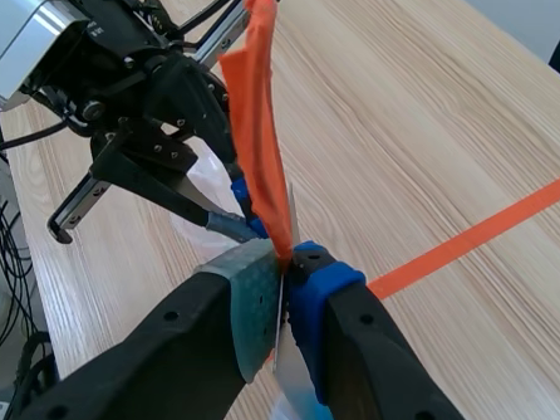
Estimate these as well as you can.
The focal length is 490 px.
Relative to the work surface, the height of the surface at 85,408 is 0.348 meters.
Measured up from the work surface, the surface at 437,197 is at 0.000 meters.
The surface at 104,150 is 0.250 meters above the work surface.
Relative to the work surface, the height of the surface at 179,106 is 0.257 meters.
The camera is 0.409 meters above the work surface.
